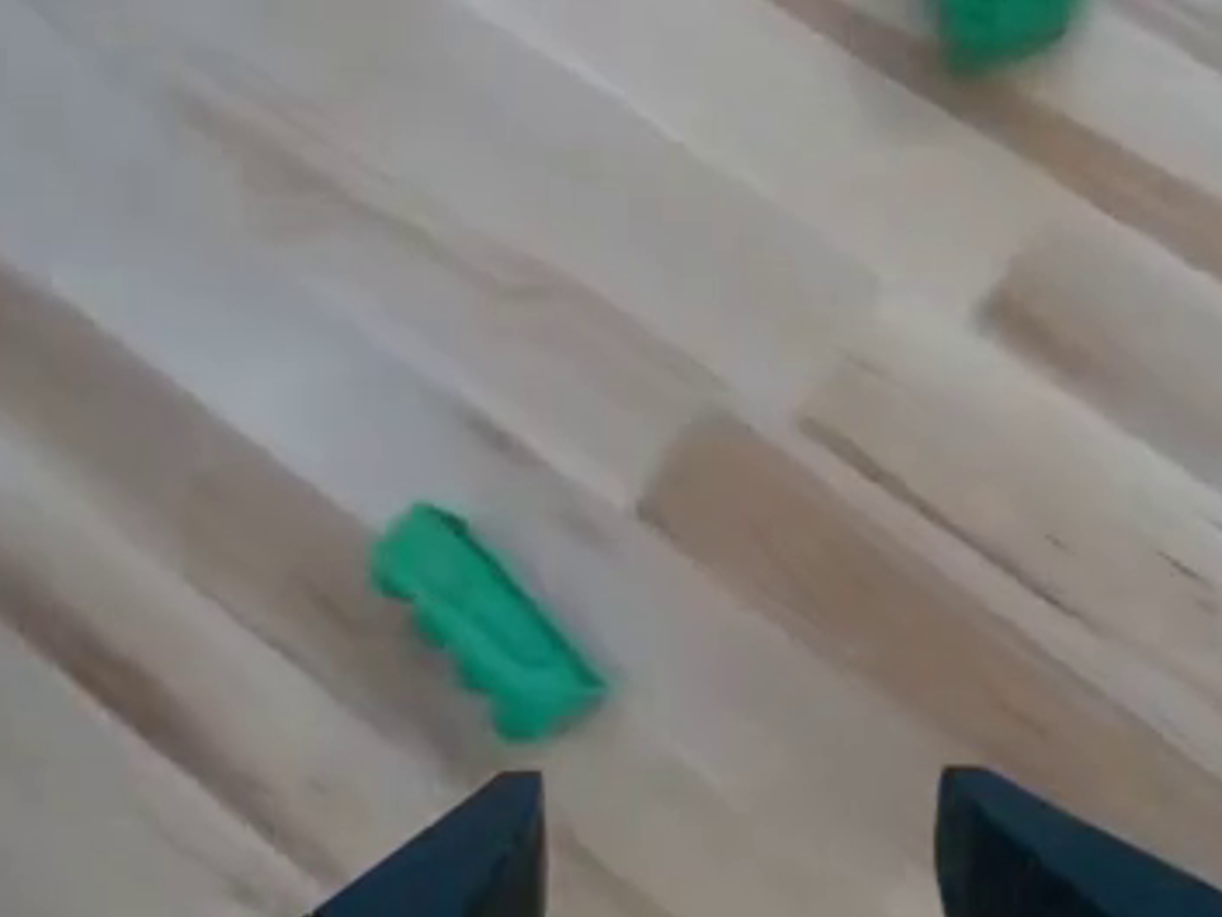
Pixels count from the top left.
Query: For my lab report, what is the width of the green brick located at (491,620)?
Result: Around 2.6 cm, I'd say.
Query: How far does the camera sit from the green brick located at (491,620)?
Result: About 28.1 cm.
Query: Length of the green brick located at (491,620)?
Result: It's 7.0 cm long.
